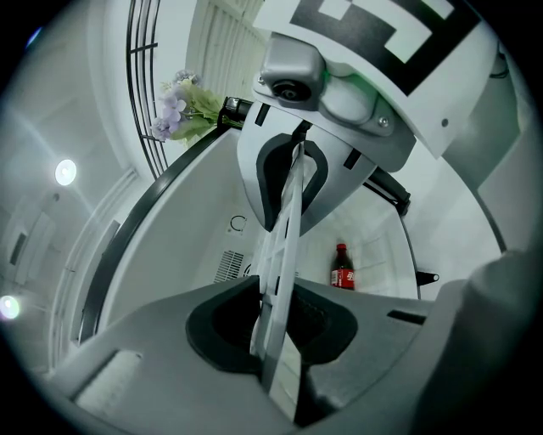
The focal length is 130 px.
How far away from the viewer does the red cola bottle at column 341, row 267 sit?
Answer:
About 30.7 centimetres
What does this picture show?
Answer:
It shows a close wide-angle view of grey and white gripper parts around a white slatted piece, with a dark bottle with a red label and some flowers in a bright room.
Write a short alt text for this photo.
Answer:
Fisheye view of a gripper holding a white slatted object, with a cola bottle and purple flowers behind it.
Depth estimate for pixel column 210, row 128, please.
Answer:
About 19.3 centimetres
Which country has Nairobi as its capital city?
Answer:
Nairobi is the capital of Kenya.
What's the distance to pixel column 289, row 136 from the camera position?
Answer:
About 7.1 centimetres
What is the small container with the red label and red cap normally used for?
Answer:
It is normally used for holding a drink.
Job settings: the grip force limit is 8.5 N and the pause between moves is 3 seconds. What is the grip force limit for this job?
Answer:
The grip force limit is 8.5 N.
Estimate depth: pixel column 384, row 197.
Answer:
About 24.4 centimetres
